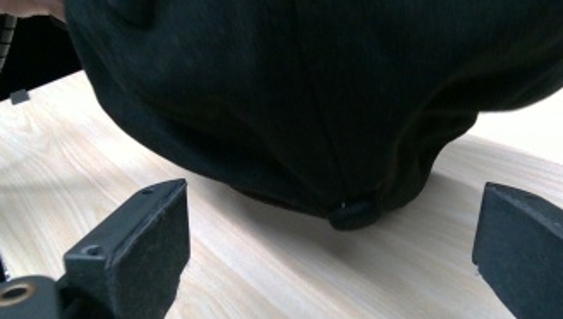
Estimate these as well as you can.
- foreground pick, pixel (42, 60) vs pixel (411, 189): pixel (411, 189)
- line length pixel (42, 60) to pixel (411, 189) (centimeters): 118.9
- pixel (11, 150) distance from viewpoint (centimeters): 41.8
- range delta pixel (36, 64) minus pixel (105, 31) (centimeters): 95.5
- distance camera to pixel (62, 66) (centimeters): 112.2
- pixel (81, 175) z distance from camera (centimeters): 35.0
